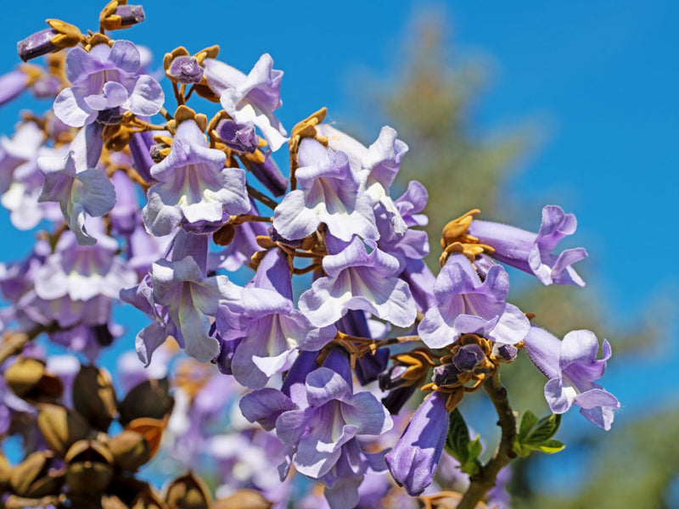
> quick check: the purple flower seen at (270, 326) or the seed pod seen at (94, 396) closer to cam? Reply in plain English.
That's the purple flower.
> Say how far the unopened flower bud seen at (36, 44) is from the purple flower seen at (270, 326). Roughly is fine. Reply in plain English.
roughly 166 mm
> The unopened flower bud seen at (36, 44) is how far from the camera? Roughly is fine. Reply in plain English.
Its depth is about 586 mm.
> How far is the seed pod seen at (94, 396) from the lavender blossom seen at (535, 246)? Roughly is fine. Reply in plain English.
It comes to 232 mm.
> What's the distance from my viewpoint to the green leaf seen at (462, 444)? Roughly is fine. Reply in plain English.
Depth: 592 mm.
> Roughly how far is the trumpet-shaped flower seen at (573, 373) from the green leaf seen at (462, 444) in the actual scene? Roughly is fine. Reply in plain English.
roughly 73 mm
> Figure out whether the spot at pixel (30, 84) or the spot at pixel (189, 273) is nearer the camera. Reply in plain English.
Should be the spot at pixel (189, 273).
> Guess how far the trumpet-shaped flower seen at (573, 373) is from the lens. Roughly is fine. Reply in plain English.
541 mm from the camera.
